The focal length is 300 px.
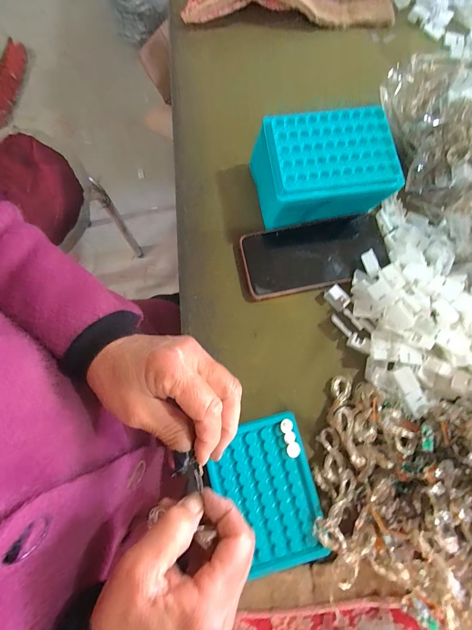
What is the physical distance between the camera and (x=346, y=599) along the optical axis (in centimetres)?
28.2

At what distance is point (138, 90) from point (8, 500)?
1.528 m

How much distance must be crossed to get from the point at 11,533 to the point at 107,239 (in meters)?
1.080

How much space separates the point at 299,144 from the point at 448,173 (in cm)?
17.8

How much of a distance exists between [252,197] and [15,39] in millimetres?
1580

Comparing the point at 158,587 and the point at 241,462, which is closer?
the point at 158,587

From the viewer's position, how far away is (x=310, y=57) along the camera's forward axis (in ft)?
1.439

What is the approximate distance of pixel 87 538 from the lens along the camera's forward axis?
239 millimetres

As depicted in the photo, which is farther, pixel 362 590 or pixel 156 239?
pixel 156 239

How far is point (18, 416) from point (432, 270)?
1.255 ft

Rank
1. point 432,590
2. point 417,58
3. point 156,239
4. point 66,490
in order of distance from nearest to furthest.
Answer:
point 66,490, point 432,590, point 417,58, point 156,239

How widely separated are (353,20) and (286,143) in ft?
0.947

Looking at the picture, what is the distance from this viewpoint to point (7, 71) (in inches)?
44.96

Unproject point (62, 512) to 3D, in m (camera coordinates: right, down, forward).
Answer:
(-0.119, 0.135, 0.206)

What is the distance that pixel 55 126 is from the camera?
1.219m

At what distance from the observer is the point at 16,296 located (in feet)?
0.790

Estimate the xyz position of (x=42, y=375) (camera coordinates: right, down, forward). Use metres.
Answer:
(-0.139, 0.043, 0.216)

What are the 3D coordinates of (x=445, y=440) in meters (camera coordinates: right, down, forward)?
(0.200, 0.120, 0.288)

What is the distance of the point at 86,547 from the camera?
0.237 meters

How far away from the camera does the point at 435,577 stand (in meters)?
0.265

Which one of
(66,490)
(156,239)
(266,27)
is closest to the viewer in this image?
(66,490)

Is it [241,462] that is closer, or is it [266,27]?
[241,462]

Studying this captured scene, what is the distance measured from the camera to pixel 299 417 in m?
0.323
